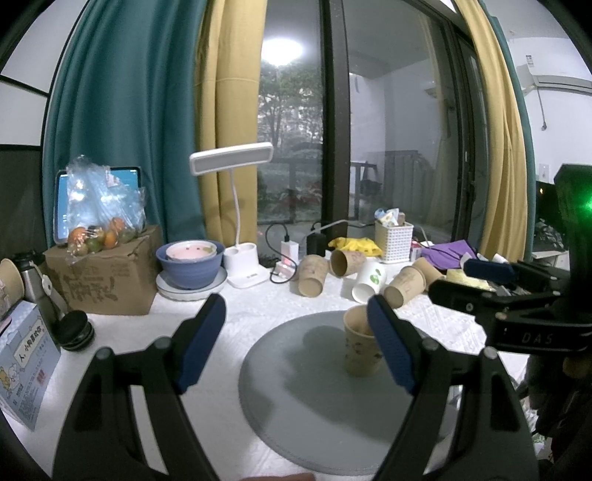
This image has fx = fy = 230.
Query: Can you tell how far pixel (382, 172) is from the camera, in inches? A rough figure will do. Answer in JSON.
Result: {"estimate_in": 32}
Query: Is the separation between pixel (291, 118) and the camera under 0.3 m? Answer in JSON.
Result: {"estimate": false}
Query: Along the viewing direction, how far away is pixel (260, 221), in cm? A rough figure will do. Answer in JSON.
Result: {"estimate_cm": 72}
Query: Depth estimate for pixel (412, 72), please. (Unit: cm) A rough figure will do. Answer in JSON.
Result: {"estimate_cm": 73}
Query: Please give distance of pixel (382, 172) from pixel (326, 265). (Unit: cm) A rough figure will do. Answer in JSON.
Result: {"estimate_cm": 51}
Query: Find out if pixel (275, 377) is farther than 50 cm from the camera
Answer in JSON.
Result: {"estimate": false}
